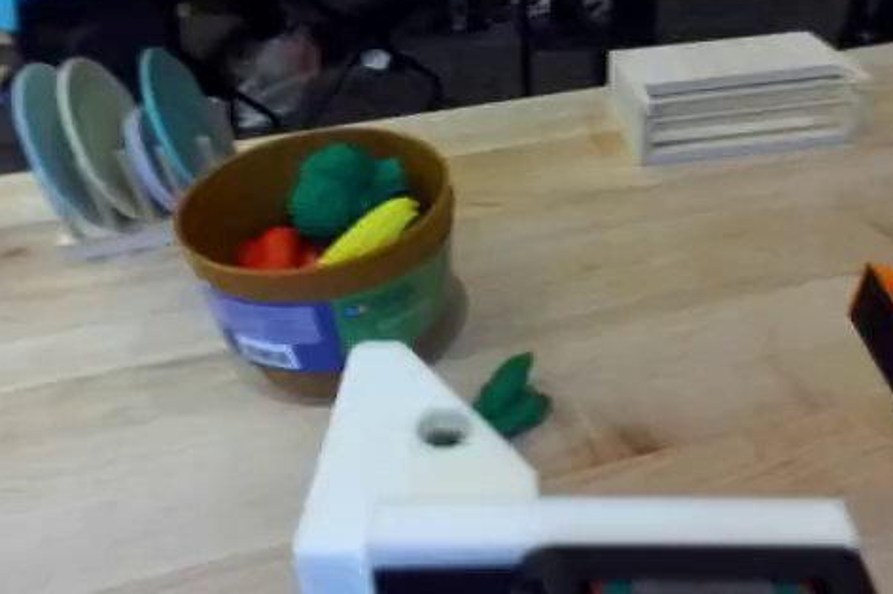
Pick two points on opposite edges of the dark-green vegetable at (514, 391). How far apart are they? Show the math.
True size ≈ 3.7 cm
Endpoints: (493, 370), (544, 421)
Size in pixels = √((544 − 493)² + (421 − 370)²) = 72 px
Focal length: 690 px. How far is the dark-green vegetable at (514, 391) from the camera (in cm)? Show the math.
Distance = focal length × true size / size in pixels = 690 × 3.7 / 72 = 35.5 cm
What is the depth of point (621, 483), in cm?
32.8
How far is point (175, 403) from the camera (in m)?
0.377
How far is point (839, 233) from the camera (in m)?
0.473
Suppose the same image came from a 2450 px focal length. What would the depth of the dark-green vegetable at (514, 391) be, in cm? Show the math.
Distance = focal length × true size / size in pixels = 2450 × 3.7 / 72 = 125.9 cm
